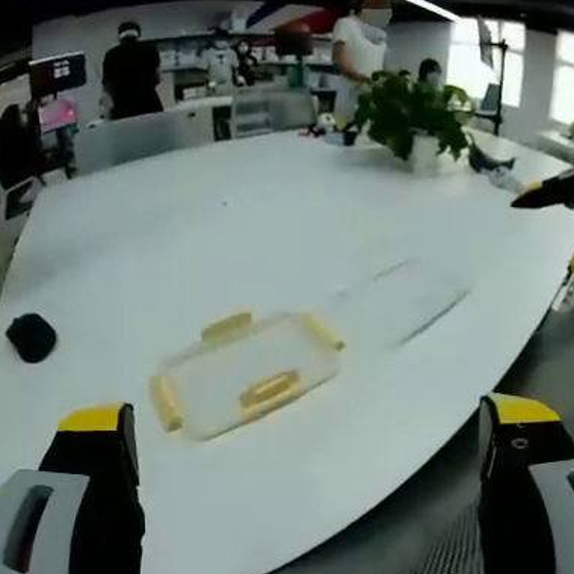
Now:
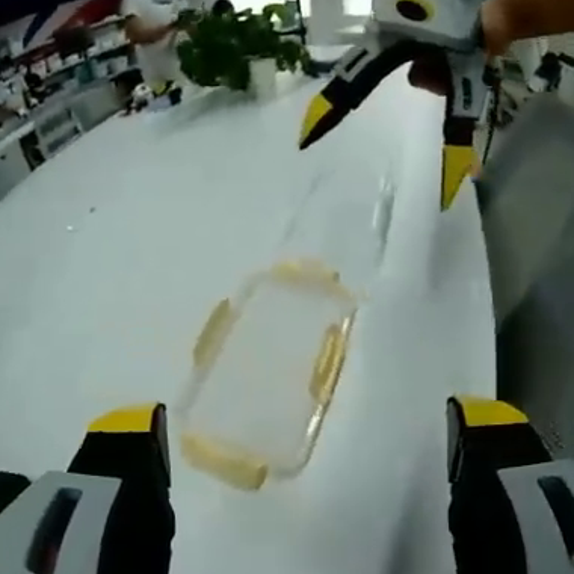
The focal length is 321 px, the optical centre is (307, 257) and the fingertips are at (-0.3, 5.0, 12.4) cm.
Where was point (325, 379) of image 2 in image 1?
[260, 401]
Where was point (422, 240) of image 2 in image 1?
[429, 362]
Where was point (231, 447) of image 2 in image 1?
[173, 396]
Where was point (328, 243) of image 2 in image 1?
[354, 321]
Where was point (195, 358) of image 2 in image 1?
[202, 336]
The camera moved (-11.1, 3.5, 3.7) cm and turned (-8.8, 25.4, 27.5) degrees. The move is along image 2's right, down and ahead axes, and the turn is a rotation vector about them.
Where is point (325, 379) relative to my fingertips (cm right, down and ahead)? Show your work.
Same point in image 1: (260, 401)
Lens distortion: significant, but it mostly cancels in the depth
Corrected for the turn = (260, 401) rotated by (8.8, -25.4, -27.5) degrees = (179, 400)
Shift in x = 179 − 325 = -146 px
Pixels from centre = 179 − 307 = -128 px
Depth = (focal length × move right − pixels from centre × move ahead) ÷ shift = (321 × (-11.1) − (-128) × 3.7) ÷ (-146) = (-3563.1 − (-473.6)) ÷ (-146) = -3089.5 ÷ (-146) = 21.2 cm
Right of the camera ≈ 1.3 cm
Down from the camera ≈ 8.5 cm
From the fingertips = (right, down, depth) − fingertips = (1.3, 8.5, 21.2) − (-0.3, 5.0, 12.4) = (1.6, 3.5, 8.8) cm
Between the fingers? no
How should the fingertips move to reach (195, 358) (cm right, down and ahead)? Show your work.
Same point in image 1: (202, 336)
Lens distortion: significant, but it mostly cancels in the depth
Corrected for the turn = (202, 336) rotated by (8.8, -25.4, -27.5) degrees = (74, 385)
Shift in x = 74 − 195 = -121 px
Pixels from centre = 74 − 307 = -233 px
Depth = (focal length × move right − pixels from centre × move ahead) ÷ shift = (321 × (-11.1) − (-233) × 3.7) ÷ (-121) = (-3563.1 − (-862.1)) ÷ (-121) = -2701 ÷ (-121) = 22.3 cm
Right of the camera ≈ -8.4 cm
Down from the camera ≈ 7.6 cm
From the fingertips = (right, down, depth) − fingertips = (-8.4, 7.6, 22.3) − (-0.3, 5.0, 12.4) = (-8.1, 2.6, 9.9) cm
Between the fingers? no
